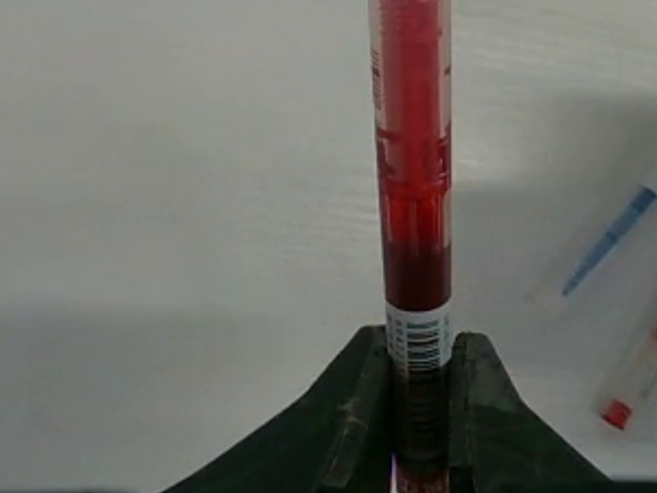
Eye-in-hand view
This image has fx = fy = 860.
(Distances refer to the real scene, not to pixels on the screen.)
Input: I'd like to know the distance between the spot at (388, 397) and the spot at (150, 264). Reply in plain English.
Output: As the crow flies, the spot at (388, 397) to the spot at (150, 264) is 15.0 cm.
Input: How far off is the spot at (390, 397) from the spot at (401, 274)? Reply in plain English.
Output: Going straight from the spot at (401, 274) to the spot at (390, 397) covers 2.0 cm.
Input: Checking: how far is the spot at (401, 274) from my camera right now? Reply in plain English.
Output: Measured from the camera, the spot at (401, 274) is 11.8 cm away.
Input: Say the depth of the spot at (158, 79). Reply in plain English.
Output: The distance from the camera to the spot at (158, 79) is 26.2 cm.
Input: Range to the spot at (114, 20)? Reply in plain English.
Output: Judging by eye, the spot at (114, 20) is 26.2 cm from the camera.
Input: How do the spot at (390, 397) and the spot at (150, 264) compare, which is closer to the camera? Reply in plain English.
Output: In the comparison between the spot at (390, 397) and the spot at (150, 264), the closer to the camera is the spot at (390, 397).
